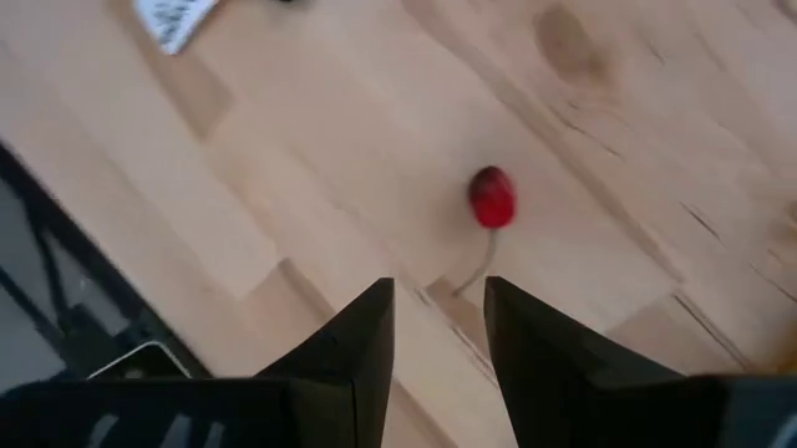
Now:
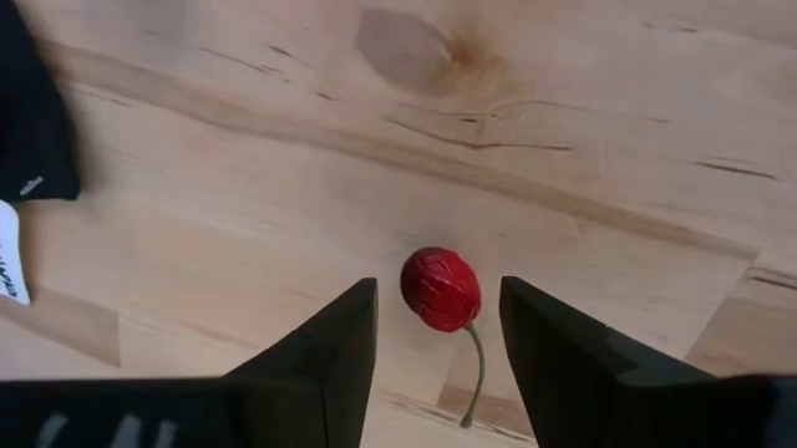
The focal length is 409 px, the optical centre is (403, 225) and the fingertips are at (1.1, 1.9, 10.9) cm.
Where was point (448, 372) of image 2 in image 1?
[450, 269]
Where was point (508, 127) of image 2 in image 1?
[592, 123]
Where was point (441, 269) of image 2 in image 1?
[495, 187]
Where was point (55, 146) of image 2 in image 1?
out of view
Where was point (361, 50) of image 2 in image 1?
[536, 26]
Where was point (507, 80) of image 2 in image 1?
[610, 95]
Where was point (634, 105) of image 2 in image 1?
[670, 150]
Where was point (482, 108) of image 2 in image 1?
[585, 103]
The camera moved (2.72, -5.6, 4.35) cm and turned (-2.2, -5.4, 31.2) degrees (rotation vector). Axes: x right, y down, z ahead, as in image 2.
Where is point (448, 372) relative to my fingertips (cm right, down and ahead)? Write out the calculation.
Match in image 1: (450, 269)
Lens distortion: small
Without the rotation = (450, 269) rotated by (2.2, 5.4, -31.2) degrees = (500, 213)
Disparity in y = 213 - 372 = -159 px
Pixels from centre = 213 - 225 = -12 px
Depth = (focal length * move down - pixels from centre * move ahead) / disparity = (409 * (-5.6) - (-12) * 4.35) / (-159) = (-2290.4 - (-52.2)) / (-159) = -2238.2 / (-159) = 14.1 cm
Right of the camera = (x - centre x) * depth / focal length = (448 - 403) * 14.1 / 409 = 1.6 cm
Down from the camera = (y - centre y) * depth / focal length = (372 - 225) * 14.1 / 409 = 5.1 cm
Offset = (right, down, depth) - fingertips = (1.6, 5.1, 14.1) - (1.1, 1.9, 10.9) = (0.5, 3.2, 3.2) cm
Between the fingers? no
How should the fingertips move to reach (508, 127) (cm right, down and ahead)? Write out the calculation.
Match in image 1: (592, 123)
Lens distortion: small
Without the rotation = (592, 123) rotated by (2.2, 5.4, -31.2) degrees = (551, 3)
Disparity in y = 3 - 127 = -124 px
Pixels from centre = 3 - 225 = -222 px
Depth = (focal length * move down - pixels from centre * move ahead) / disparity = (409 * (-5.6) - (-222) * 4.35) / (-124) = (-2290.4 - (-965.7)) / (-124) = -1324.7 / (-124) = 10.7 cm
Right of the camera = (x - centre x) * depth / focal length = (508 - 403) * 10.7 / 409 = 2.7 cm
Down from the camera = (y - centre y) * depth / focal length = (127 - 225) * 10.7 / 409 = -2.6 cm
Offset = (right, down, depth) - fingertips = (2.7, -2.6, 10.7) - (1.1, 1.9, 10.9) = (1.6, -4.5, -0.2) cm
Between the fingers? no
